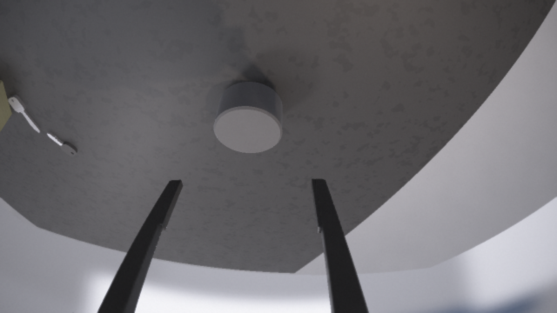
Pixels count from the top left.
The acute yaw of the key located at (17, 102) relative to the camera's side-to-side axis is 86 deg.
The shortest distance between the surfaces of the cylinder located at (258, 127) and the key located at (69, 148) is 17.1 cm.
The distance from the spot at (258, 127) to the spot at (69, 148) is 20.6 cm.
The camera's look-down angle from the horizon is 36 deg.
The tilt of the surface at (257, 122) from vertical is 90 deg.
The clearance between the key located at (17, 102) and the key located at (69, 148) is 1.1 cm.
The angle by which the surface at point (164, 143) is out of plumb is 90 deg.
